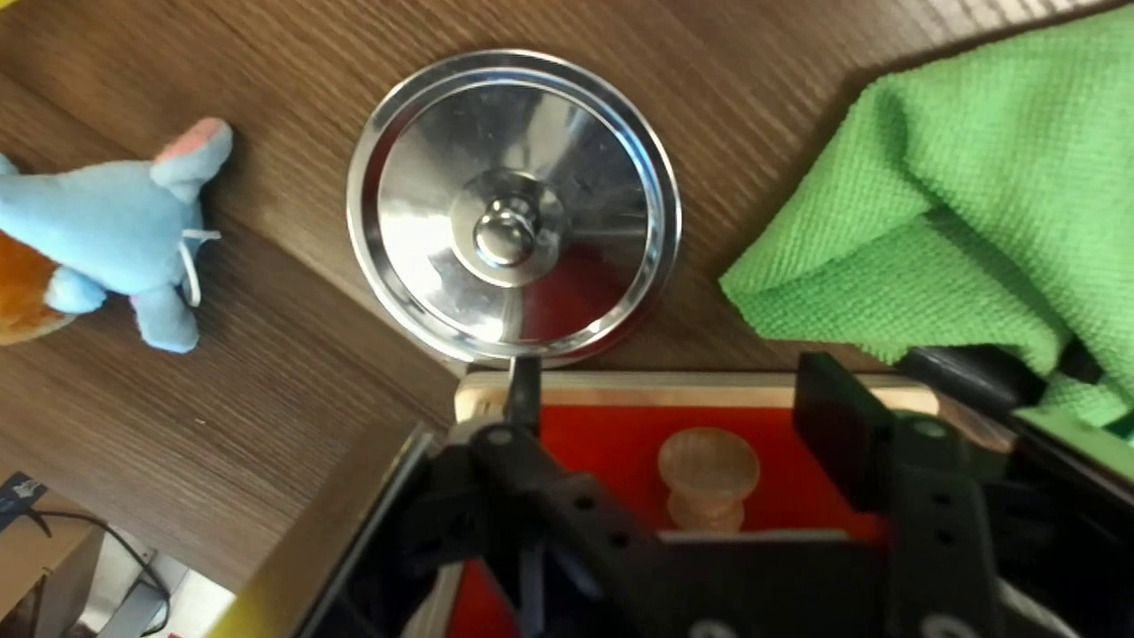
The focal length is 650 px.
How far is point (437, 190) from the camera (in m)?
0.19
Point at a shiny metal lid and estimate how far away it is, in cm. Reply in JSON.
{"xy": [442, 204], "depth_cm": 19.4}
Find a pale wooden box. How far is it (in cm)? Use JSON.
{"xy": [637, 388], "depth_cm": 20.2}
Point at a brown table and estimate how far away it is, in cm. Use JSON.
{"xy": [293, 301], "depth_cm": 21.7}
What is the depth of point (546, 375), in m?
0.21
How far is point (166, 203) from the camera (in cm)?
18.2
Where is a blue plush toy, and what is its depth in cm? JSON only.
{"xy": [107, 221], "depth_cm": 17.4}
